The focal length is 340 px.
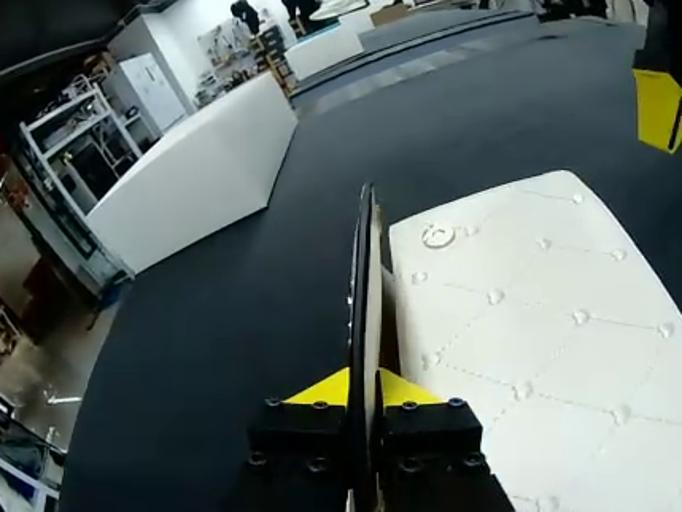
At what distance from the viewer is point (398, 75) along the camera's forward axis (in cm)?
73.8

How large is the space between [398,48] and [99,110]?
4.16 meters

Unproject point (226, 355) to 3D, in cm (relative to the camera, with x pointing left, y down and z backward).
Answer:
(10.5, 9.0, -28.6)

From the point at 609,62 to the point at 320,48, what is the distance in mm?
1265

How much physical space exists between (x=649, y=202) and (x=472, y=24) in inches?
47.41

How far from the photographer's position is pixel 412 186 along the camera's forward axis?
348 mm

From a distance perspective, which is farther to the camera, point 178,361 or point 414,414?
point 178,361

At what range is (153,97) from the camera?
4209 mm

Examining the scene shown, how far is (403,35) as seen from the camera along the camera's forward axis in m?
1.32

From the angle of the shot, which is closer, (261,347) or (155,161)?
(261,347)

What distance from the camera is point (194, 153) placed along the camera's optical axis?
0.41m

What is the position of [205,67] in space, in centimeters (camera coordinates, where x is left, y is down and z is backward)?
(241.7, -326.7, -489.0)

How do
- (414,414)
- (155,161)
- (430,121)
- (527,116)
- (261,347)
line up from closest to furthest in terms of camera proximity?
1. (414,414)
2. (261,347)
3. (527,116)
4. (155,161)
5. (430,121)

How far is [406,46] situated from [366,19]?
14.338 ft

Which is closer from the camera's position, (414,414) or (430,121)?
(414,414)

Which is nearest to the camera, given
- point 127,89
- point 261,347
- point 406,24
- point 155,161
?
point 261,347

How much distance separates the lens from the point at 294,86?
129.0cm

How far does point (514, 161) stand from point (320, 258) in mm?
222

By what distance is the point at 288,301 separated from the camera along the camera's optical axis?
0.992 ft

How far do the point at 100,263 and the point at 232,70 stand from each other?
3828mm

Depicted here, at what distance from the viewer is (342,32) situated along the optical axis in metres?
1.30

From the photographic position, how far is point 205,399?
255 millimetres

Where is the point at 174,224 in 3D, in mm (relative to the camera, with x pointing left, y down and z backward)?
(261, -48, -479)
